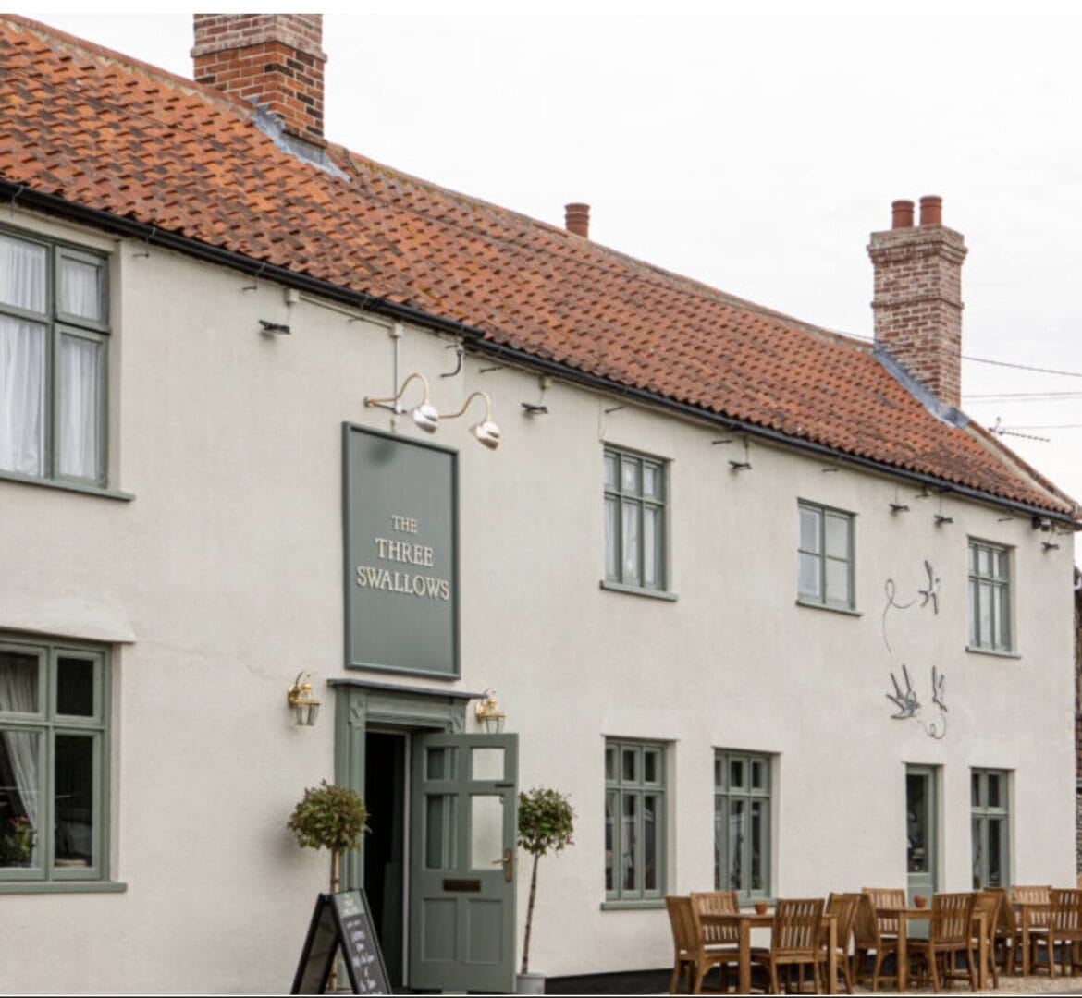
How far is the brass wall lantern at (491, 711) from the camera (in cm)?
1943.8
